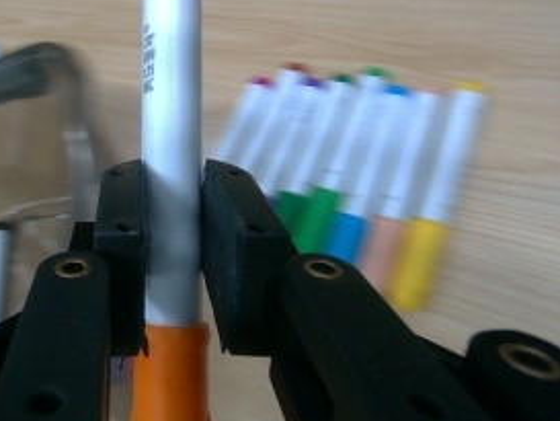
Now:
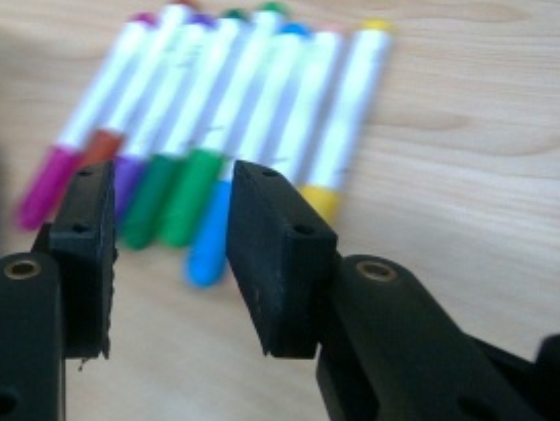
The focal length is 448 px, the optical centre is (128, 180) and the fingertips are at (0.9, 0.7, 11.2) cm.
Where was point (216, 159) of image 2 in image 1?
[333, 196]
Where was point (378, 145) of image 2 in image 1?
[480, 185]
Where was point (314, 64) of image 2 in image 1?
[417, 118]
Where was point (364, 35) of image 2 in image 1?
[460, 94]
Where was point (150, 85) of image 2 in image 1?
[273, 136]
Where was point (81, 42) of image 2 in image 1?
[206, 99]
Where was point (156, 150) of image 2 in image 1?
[283, 189]
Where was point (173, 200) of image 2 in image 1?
[299, 230]
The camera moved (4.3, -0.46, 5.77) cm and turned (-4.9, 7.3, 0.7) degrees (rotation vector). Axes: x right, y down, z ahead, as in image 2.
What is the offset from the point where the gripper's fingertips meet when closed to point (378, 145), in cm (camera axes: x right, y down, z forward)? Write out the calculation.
Same point in image 1: (480, 185)
Lens distortion: small, but the shift is too small to rely on once the turn is undone
Depth by eye ≈ 19.9 cm
Right of the camera = (x − centre x) × depth ÷ focal length = (378 − 128) × 19.9 ÷ 448 = 11.1 cm
Down from the camera = (y − centre y) × depth ÷ focal length = (145 − 180) × 19.9 ÷ 448 = -1.6 cm
From the fingertips = (right, down, depth) − fingertips = (11.1, -1.6, 19.9) − (0.9, 0.7, 11.2) = (10.2, -2.3, 8.7) cm
Is that point where the fingertips would close? no
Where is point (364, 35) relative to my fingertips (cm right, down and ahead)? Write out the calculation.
Same point in image 1: (460, 94)
Lens distortion: small
With the camera's turn undone = (460, 94) rotated by (4.9, -7.3, -0.7) degrees = (383, 59)
Disparity in y = 59 − 35 = 24 px
Pixels from centre = 59 − 180 = -121 px
Depth = (focal length × move down − pixels from centre × move ahead) ÷ disparity = (448 × (-0.46) − (-121) × 5.77) ÷ 24 = (-206.08 − (-698.17)) ÷ 24 = 492.09 ÷ 24 = 20.5 cm
Right of the camera = (x − centre x) × depth ÷ focal length = (364 − 128) × 20.5 ÷ 448 = 10.8 cm
Down from the camera = (y − centre y) × depth ÷ focal length = (35 − 180) × 20.5 ÷ 448 = -6.6 cm
From the fingertips = (right, down, depth) − fingertips = (10.8, -6.6, 20.5) − (0.9, 0.7, 11.2) = (9.9, -7.3, 9.3) cm
Is that point where the fingertips would close? no
